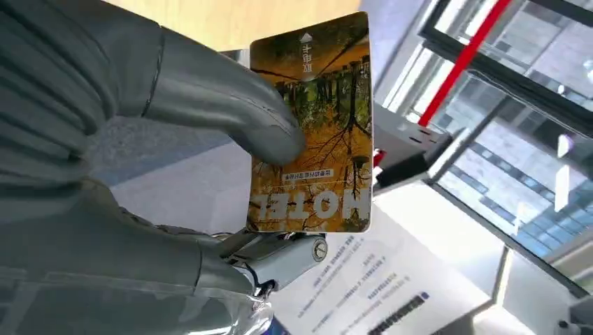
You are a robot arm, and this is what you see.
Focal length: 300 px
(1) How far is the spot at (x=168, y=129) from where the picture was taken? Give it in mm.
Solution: Maybe 1530 mm.
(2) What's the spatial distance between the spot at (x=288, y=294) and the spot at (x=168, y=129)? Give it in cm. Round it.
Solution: Roughly 368 cm.
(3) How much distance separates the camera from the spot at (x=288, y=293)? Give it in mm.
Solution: Maybe 4512 mm.
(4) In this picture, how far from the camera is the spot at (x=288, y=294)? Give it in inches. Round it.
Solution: It's about 178 in away.
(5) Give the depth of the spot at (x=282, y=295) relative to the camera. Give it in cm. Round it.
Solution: Depth: 460 cm.
